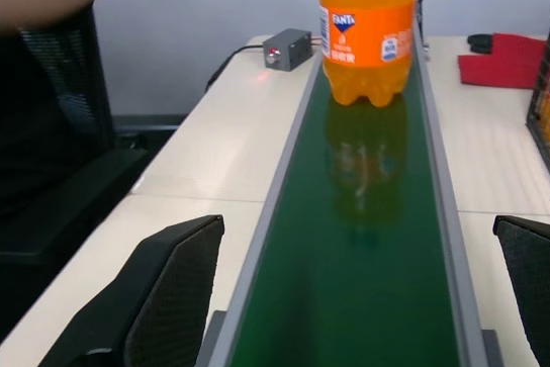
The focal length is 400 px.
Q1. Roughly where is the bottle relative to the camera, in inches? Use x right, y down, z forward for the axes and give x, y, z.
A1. (1.2, -4.3, 10.2)

